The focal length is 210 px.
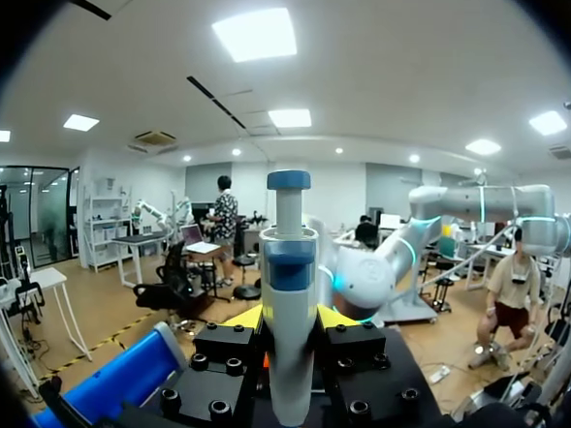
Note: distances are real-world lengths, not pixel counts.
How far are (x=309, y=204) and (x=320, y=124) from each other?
2494mm

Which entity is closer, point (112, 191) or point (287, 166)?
point (112, 191)

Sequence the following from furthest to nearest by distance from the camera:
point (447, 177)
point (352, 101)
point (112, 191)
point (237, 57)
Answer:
point (447, 177), point (112, 191), point (352, 101), point (237, 57)

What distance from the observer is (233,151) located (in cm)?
460.1

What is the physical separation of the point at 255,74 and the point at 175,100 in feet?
3.739

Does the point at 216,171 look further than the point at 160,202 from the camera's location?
Yes

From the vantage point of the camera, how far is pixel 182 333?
155.2 cm

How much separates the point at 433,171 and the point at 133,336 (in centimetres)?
718.4

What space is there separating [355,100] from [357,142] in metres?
1.498

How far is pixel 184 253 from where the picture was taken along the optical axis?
188.2cm

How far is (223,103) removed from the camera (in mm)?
2419

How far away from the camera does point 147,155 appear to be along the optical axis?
3988 mm

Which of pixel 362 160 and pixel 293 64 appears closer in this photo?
pixel 293 64

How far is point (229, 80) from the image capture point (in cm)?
189.5

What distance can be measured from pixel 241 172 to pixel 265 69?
4086 millimetres

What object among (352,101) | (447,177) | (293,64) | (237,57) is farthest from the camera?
(447,177)

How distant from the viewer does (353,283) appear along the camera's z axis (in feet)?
0.940

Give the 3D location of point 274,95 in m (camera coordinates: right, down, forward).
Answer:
(-0.139, -1.523, 2.318)

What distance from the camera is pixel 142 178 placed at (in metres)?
4.302

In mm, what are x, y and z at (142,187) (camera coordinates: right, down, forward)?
(-3629, -749, 4279)

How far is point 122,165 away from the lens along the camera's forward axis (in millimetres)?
3583

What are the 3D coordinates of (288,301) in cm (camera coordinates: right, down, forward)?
(0.1, 3.8, 8.4)

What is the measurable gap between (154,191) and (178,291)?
176.53 inches
